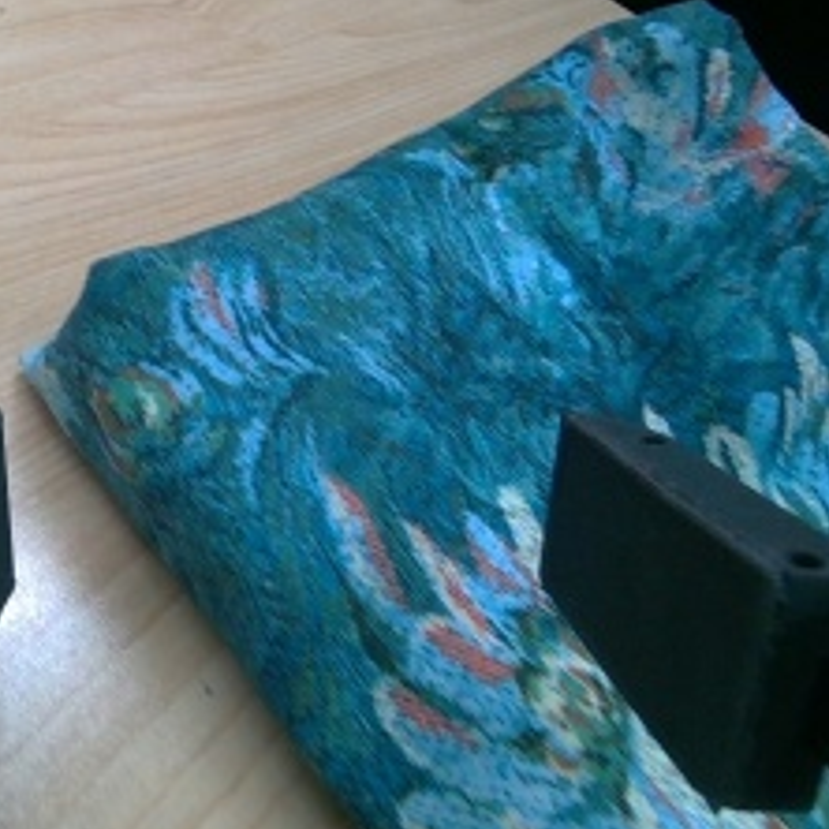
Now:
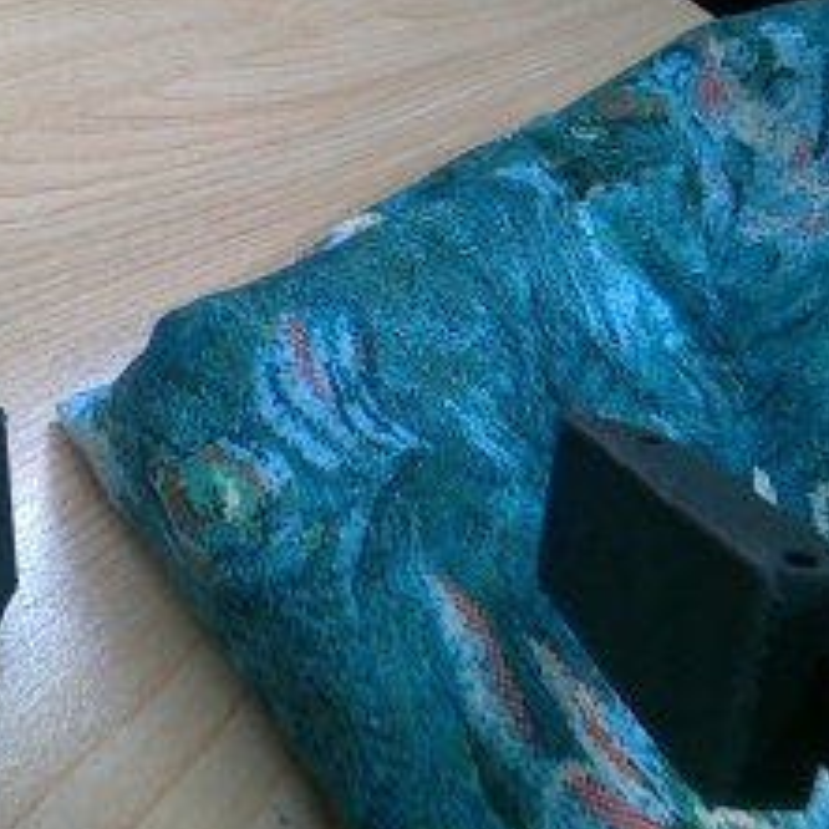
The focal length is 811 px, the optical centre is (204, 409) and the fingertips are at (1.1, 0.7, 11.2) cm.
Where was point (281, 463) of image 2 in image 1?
[192, 379]
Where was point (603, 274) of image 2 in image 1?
[506, 243]
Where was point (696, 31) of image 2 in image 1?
[590, 34]
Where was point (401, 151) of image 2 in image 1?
[343, 150]
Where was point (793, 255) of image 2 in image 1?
[679, 224]
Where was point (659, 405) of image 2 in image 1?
[549, 350]
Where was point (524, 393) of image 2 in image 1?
[419, 336]
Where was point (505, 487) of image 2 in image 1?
[396, 409]
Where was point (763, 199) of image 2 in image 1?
[654, 178]
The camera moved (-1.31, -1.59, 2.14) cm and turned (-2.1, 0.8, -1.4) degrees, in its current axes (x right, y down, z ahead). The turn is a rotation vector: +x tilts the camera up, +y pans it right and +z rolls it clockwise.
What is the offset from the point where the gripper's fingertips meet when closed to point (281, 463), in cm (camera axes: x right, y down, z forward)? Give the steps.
Same point in image 1: (192, 379)
Lens distortion: small
With the camera's turn undone = (192, 379) rotated by (2.1, -0.8, 1.4) degrees = (182, 349)
Disparity in y = 349 - 463 = -114 px
Pixels from centre = 349 - 409 = -60 px
Depth = (focal length · move down - pixels from centre · move ahead) / disparity = (811 · (-1.59) - (-60) · 2.14) / (-114) = (-1289.49 - (-128.4)) / (-114) = -1161.09 / (-114) = 10.2 cm
Right of the camera = (x - centre x) · depth / focal length = (281 - 204) · 10.2 / 811 = 1.0 cm
Down from the camera = (y - centre y) · depth / focal length = (463 - 409) · 10.2 / 811 = 0.7 cm
From the fingertips = (right, down, depth) - fingertips = (1.0, 0.7, 10.2) - (1.1, 0.7, 11.2) = (-0.1, 0.0, -1.0) cm
Would closing now pinch that exact spot? yes
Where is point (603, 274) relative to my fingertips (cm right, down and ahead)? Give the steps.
Same point in image 1: (506, 243)
Lens distortion: small
With the camera's turn undone = (506, 243) rotated by (2.1, -0.8, 1.4) degrees = (500, 220)
Disparity in x = 500 - 603 = -103 px
Pixels from centre = 500 - 204 = 296 px
Depth = (focal length · move right - pixels from centre · move ahead) / disparity = (811 · (-1.31) - 296 · 2.14) / (-103) = (-1062.41 - 633.44) / (-103) = -1695.85 / (-103) = 16.5 cm
Right of the camera = (x - centre x) · depth / focal length = (603 - 204) · 16.5 / 811 = 8.1 cm
Down from the camera = (y - centre y) · depth / focal length = (274 - 409) · 16.5 / 811 = -2.7 cm
From the fingertips = (right, down, depth) - fingertips = (8.1, -2.7, 16.5) - (1.1, 0.7, 11.2) = (7.0, -3.4, 5.3) cm
Would closing now pinch that exact spot? no
